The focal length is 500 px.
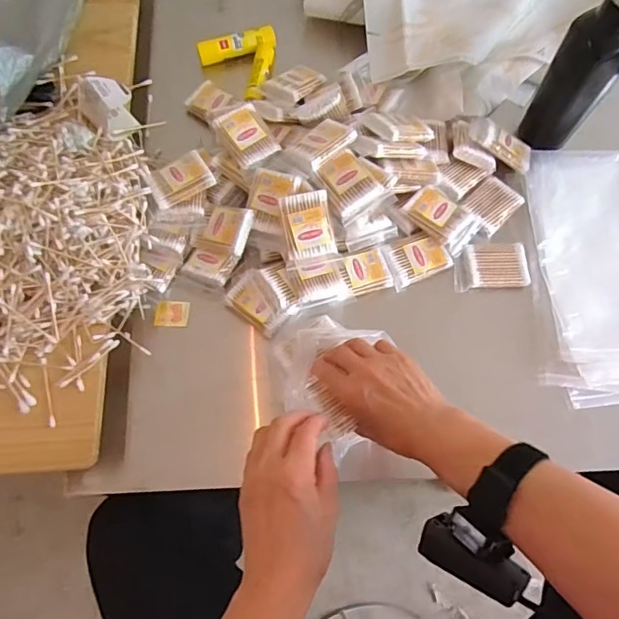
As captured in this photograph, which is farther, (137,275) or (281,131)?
(281,131)

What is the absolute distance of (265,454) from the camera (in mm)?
376

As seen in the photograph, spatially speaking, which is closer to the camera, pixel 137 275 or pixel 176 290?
pixel 137 275

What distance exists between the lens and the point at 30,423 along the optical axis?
0.491 meters

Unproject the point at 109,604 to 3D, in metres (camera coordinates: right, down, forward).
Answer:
(-0.194, 0.286, 0.491)

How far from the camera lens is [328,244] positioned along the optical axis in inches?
22.50

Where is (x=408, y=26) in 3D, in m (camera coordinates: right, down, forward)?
(0.129, -0.369, 0.657)

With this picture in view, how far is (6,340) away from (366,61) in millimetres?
553

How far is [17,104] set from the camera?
57.7cm

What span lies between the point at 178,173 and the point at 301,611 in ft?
1.505

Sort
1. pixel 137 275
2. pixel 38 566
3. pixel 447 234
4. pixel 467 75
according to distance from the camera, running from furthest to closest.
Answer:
1. pixel 38 566
2. pixel 467 75
3. pixel 447 234
4. pixel 137 275

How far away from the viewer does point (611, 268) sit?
0.603 meters

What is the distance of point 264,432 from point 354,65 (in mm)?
521

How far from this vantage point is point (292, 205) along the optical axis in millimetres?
561

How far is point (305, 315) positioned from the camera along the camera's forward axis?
0.581m

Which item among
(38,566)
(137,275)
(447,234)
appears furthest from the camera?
(38,566)

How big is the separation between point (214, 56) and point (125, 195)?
0.906ft

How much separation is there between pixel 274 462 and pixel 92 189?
1.181 ft

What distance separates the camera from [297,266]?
573 mm

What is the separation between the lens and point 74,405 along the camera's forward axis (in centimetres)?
49.8

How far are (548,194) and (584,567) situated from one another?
47.1 cm

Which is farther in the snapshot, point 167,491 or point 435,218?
point 435,218

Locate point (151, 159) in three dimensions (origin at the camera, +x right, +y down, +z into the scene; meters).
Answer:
(-0.203, -0.193, 0.649)
